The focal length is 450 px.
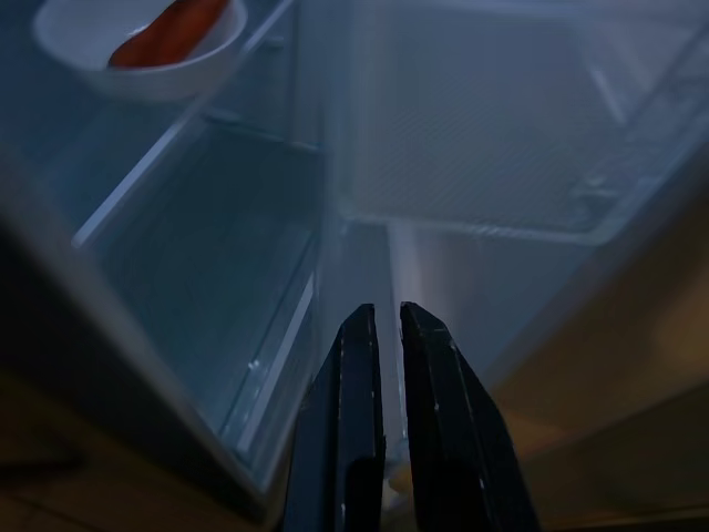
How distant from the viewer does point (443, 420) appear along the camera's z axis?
0.07 m

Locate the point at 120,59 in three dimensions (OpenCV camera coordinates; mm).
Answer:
(-174, -153, 317)

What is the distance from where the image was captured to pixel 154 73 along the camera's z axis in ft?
0.99

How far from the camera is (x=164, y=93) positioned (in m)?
0.31

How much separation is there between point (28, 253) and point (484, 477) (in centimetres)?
10.4

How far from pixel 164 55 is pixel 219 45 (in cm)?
4.2

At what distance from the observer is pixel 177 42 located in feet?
1.10

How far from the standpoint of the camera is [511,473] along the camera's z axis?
6.5 cm

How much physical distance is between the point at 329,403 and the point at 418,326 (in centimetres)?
2.7

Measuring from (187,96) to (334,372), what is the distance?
310mm

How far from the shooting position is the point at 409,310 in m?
0.10

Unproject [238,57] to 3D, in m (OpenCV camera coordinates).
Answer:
(-0.101, -0.178, 0.368)

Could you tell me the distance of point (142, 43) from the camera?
32.7 cm

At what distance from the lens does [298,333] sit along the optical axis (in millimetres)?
537

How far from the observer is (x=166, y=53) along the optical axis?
1.086 ft

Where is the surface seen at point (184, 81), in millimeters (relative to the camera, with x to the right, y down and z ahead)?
(-125, -135, 313)
